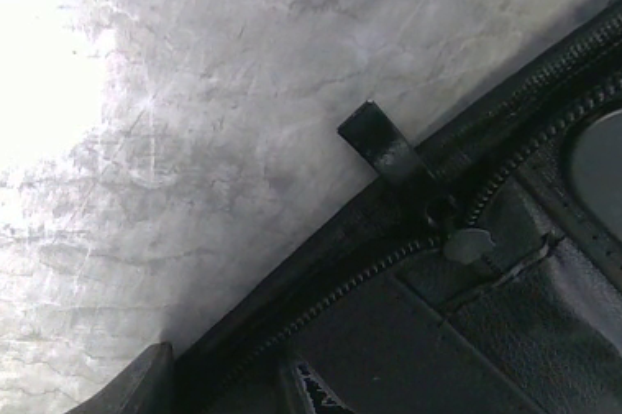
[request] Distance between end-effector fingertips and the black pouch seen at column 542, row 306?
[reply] The gap is 74 mm.
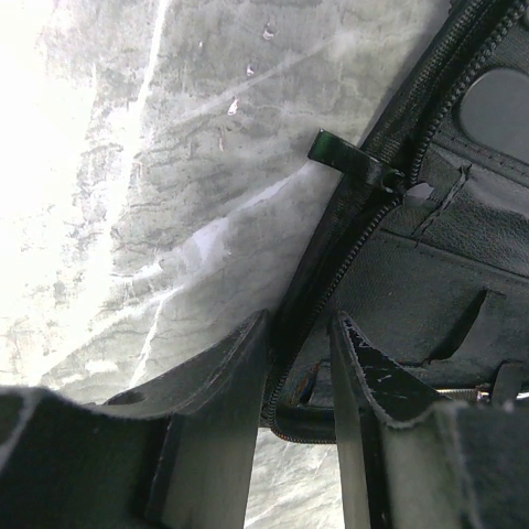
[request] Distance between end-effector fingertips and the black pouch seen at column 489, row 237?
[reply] The gap is 76 mm.
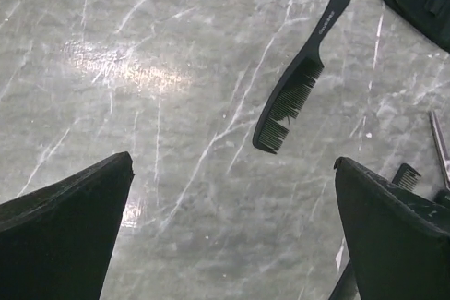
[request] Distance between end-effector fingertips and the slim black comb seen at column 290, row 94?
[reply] The gap is 250 mm.
